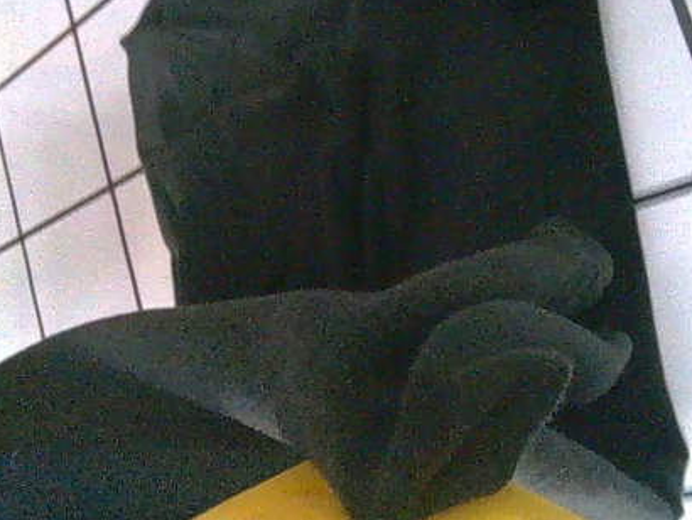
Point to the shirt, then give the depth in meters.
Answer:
(385, 103), 0.259 meters

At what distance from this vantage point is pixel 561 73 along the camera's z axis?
9.06 inches

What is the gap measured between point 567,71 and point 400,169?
0.232 ft

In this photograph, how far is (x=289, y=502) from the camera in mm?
75

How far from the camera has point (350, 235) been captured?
0.890 feet

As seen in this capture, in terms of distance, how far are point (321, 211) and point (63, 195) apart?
20.9cm

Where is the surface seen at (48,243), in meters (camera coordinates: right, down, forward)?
(-0.187, -0.010, 0.423)

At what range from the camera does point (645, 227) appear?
224 millimetres

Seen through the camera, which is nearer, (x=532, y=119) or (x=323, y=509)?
(x=323, y=509)

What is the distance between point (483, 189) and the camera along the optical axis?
245 millimetres

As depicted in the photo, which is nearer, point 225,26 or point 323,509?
point 323,509

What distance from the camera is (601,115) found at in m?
0.224

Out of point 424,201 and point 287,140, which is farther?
point 287,140

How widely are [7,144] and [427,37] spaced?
1.040 ft

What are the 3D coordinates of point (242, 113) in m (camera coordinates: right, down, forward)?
(-0.046, -0.065, 0.298)

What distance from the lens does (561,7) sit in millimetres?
229

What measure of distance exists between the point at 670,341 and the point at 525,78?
0.343ft

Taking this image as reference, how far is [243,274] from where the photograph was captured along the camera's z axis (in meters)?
0.311
